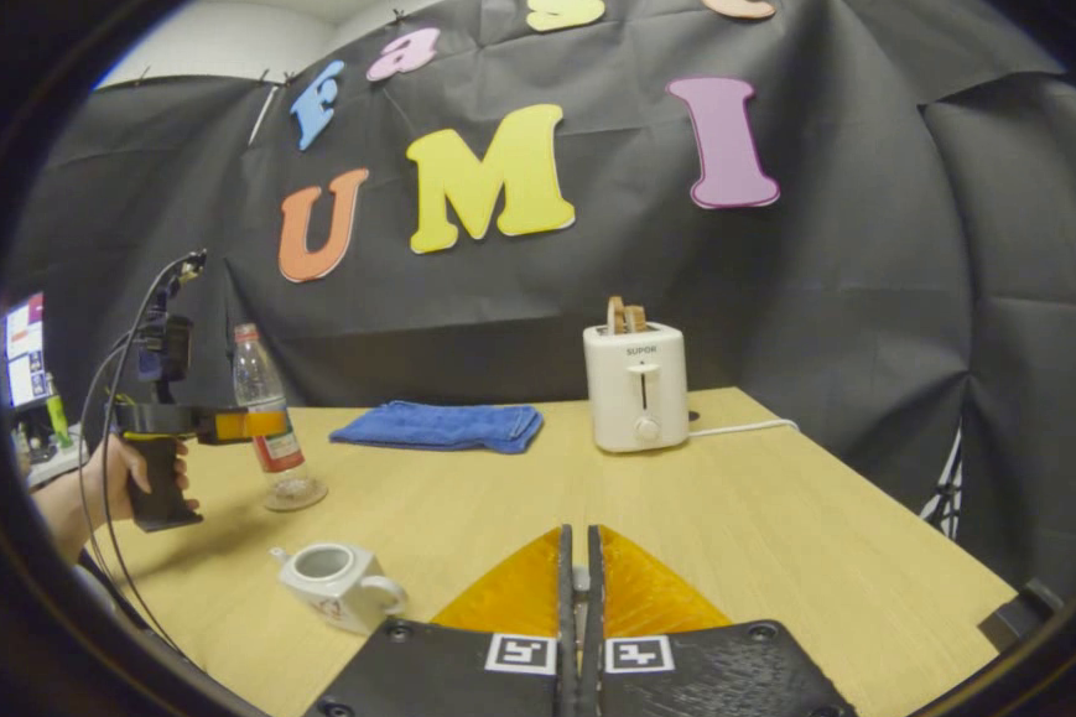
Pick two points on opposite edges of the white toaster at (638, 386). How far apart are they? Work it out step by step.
Physical size ≈ 12.1 cm
Endpoints: (589, 390), (686, 384)
Size in pixels = √((686 − 589)² + (390 − 384)²) = 97 px
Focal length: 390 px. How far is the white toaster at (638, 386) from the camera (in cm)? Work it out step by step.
Depth = focal length × physical size / size in pixels = 390 × 12.1 / 97 = 48.6 cm
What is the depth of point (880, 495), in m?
0.27
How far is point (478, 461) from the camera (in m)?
0.49
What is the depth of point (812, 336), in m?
0.60
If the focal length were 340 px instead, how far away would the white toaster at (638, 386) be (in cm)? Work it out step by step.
Depth = focal length × physical size / size in pixels = 340 × 12.1 / 97 = 42.4 cm
